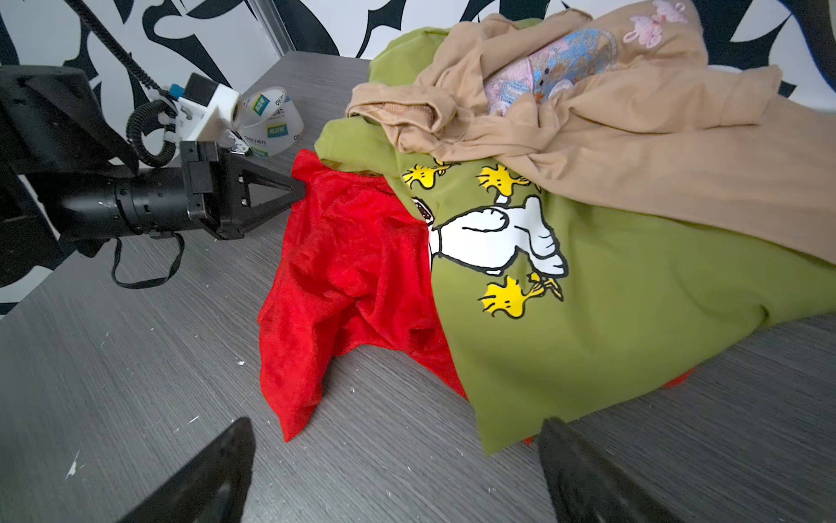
Which side of the frame, right or left, is free of the fabric at pixel (666, 287)?
a. left
b. right
a.

If the beige garment at pixel (666, 137) were pushed directly toward the centre of the photo, which way would it move in the image, right or left?
a. left
b. right
a.

Relative to the beige garment at pixel (666, 137), is steering to the right a move away from or toward it?
a. toward
b. away from
a.

